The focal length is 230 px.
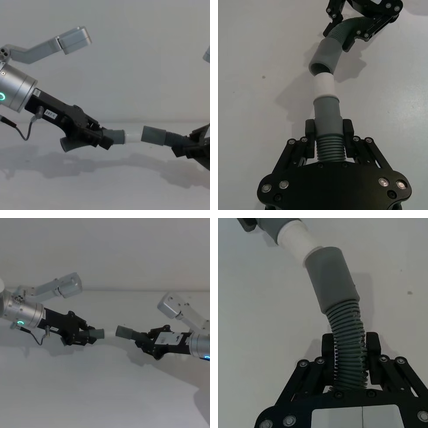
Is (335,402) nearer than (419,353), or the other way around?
(335,402)

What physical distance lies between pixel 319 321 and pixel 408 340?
0.080 meters

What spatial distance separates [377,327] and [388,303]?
0.028 metres

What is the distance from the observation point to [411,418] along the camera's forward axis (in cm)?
10.0

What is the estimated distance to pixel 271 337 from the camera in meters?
0.195

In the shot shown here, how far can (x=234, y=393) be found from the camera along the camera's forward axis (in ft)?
0.568

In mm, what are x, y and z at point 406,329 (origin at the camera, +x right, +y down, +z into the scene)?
(76, 6, 206)

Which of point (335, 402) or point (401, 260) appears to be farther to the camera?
point (401, 260)

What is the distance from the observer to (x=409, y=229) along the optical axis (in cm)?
24.8

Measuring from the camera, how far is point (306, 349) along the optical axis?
19.1 cm

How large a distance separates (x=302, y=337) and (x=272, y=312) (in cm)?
3.4

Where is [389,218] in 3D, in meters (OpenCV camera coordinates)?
(0.075, -0.118, 0.252)

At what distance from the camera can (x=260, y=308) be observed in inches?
8.05

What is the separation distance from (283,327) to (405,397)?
0.119 meters

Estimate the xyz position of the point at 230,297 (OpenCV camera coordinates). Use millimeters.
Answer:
(-80, -22, 208)

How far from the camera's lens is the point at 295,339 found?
0.195 m

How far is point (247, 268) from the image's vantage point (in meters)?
0.218

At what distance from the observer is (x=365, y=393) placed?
0.114 meters

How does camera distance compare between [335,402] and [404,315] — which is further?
[404,315]
